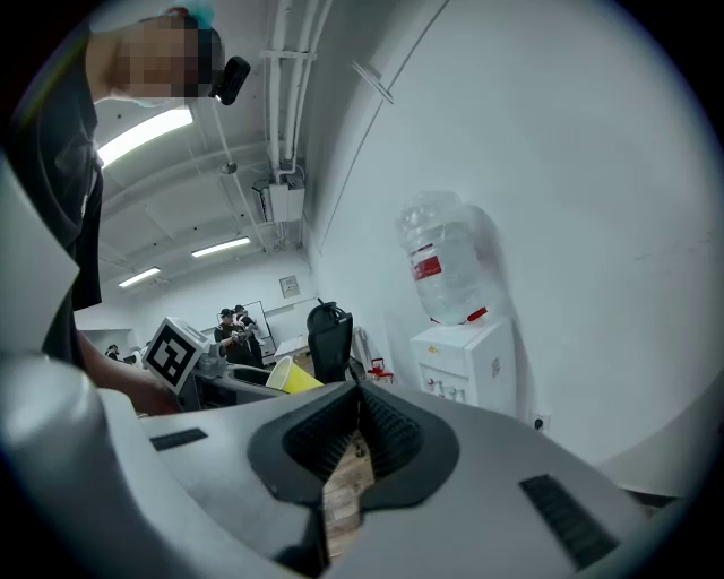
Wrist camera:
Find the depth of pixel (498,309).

Maybe 527mm.

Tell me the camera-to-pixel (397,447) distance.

65mm, roughly.

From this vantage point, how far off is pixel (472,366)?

It's 406mm away.

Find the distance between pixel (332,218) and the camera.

Its depth is about 1936mm.

